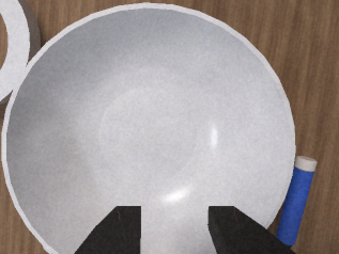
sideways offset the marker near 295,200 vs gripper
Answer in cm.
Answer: It comes to 10.9cm right.
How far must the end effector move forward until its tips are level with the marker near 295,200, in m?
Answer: Approximately 0.132m.
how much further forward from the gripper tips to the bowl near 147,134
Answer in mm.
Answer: Roughly 142mm ahead of the tips.
